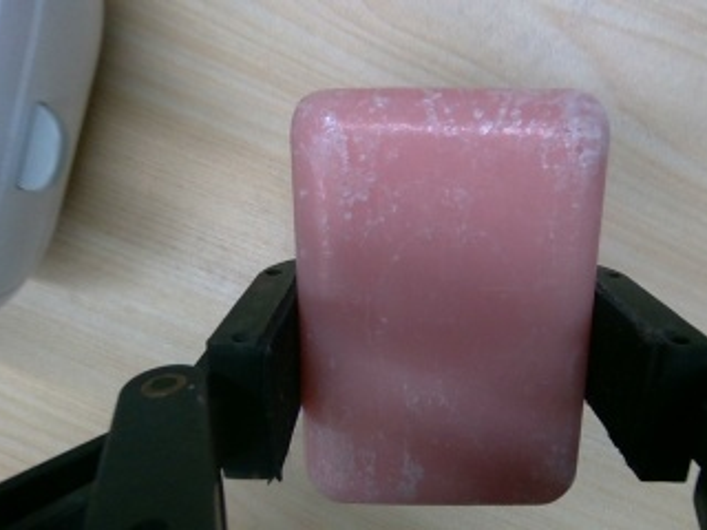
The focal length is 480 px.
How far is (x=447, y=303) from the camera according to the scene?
0.248 feet

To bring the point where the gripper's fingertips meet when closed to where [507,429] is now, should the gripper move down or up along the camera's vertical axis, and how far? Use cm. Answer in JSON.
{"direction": "down", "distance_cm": 2.2}

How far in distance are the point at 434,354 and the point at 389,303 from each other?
0.44 inches

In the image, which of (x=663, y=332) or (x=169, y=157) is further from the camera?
(x=169, y=157)

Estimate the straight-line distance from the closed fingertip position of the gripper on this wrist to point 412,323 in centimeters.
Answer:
3.5

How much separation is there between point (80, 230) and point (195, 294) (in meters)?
0.043

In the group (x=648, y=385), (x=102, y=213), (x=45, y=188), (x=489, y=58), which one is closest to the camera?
(x=648, y=385)

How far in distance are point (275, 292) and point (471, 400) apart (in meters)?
0.039

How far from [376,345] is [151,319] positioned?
0.116 meters

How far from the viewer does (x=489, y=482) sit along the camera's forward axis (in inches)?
3.23

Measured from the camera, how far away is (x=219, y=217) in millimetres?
160

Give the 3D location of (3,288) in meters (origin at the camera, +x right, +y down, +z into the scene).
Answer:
(-0.085, 0.006, 0.125)

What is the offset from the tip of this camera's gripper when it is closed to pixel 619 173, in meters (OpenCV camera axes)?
(0.063, -0.035, 0.030)

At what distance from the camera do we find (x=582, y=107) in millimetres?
68

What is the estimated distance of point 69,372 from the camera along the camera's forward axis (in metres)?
0.178

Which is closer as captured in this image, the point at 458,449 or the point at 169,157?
the point at 458,449

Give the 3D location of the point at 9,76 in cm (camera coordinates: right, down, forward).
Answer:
(-6.8, -3.8, 10.2)

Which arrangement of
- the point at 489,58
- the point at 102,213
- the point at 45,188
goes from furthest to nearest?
the point at 102,213 → the point at 489,58 → the point at 45,188

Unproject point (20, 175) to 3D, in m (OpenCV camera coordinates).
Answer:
(-0.073, -0.020, 0.112)

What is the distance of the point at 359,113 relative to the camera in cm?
7.1

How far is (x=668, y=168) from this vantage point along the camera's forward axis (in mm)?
139

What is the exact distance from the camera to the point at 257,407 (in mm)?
72

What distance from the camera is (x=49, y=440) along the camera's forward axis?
0.184 metres

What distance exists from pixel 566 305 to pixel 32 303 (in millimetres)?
175

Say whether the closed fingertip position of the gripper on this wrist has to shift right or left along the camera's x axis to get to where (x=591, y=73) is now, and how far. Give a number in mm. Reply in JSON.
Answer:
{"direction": "right", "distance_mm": 52}

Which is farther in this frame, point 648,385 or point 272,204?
point 272,204

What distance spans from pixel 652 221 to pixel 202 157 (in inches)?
5.66
